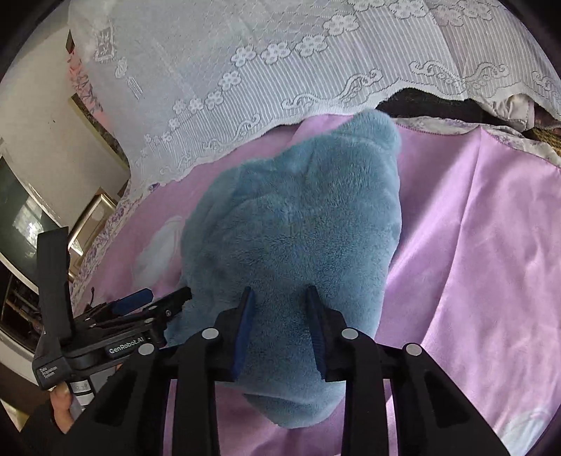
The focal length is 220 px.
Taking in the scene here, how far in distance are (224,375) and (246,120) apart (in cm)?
41.6

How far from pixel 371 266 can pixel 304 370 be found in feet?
0.235

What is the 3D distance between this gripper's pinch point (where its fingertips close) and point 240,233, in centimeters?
5.1

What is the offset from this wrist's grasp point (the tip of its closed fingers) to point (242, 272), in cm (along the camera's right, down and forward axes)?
(-2.5, -1.6, 0.0)

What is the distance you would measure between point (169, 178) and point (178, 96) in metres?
0.238

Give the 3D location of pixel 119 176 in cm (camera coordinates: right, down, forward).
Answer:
(-111.2, -42.2, 113.3)

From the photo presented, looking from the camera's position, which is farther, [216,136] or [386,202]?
[216,136]

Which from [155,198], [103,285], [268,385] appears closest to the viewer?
[268,385]

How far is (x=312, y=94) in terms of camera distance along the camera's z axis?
297 mm

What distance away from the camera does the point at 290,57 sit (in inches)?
10.16

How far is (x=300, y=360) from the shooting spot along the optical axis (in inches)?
4.01

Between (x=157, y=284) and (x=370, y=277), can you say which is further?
(x=157, y=284)

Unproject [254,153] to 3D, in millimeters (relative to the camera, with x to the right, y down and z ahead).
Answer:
(-45, -137, 331)

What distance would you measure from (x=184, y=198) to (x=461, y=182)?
1.517 feet

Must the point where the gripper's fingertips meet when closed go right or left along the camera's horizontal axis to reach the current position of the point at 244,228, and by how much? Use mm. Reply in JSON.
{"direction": "left", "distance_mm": 26}

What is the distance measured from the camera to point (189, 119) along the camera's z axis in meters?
0.421

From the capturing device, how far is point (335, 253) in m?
0.123

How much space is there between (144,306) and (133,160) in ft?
2.126

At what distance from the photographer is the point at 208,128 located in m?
0.418

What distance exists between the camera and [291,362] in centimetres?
10.2

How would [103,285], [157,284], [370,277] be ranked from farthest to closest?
[103,285] → [157,284] → [370,277]

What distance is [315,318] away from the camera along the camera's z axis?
0.092m

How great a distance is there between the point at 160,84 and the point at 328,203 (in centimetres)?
52.9

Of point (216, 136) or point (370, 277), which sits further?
point (216, 136)

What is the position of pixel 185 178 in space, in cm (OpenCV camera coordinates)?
(-23.8, -14.8, 48.3)

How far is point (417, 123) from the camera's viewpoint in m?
0.242

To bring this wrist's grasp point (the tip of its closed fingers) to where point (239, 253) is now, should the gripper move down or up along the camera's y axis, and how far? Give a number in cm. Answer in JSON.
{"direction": "up", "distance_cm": 2.7}
